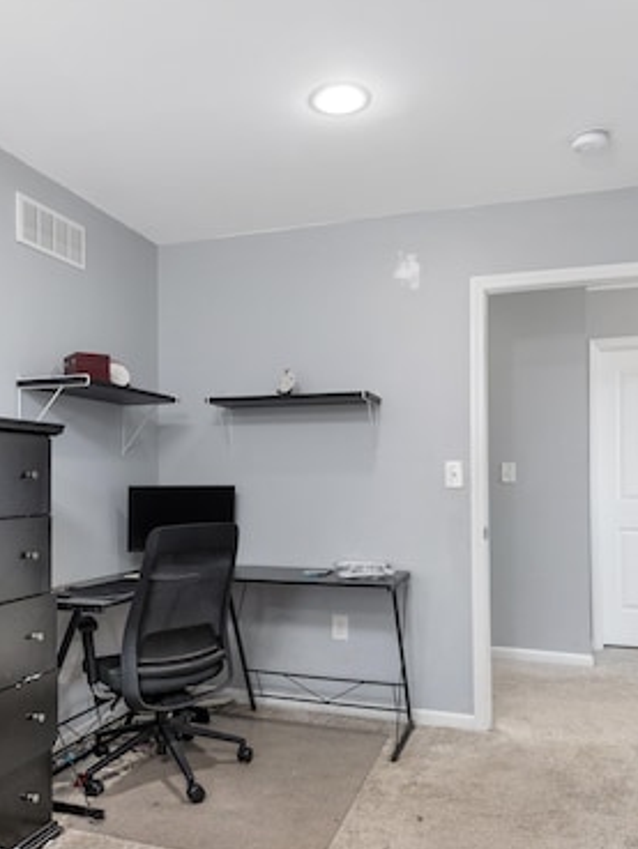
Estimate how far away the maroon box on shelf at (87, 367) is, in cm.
286.7
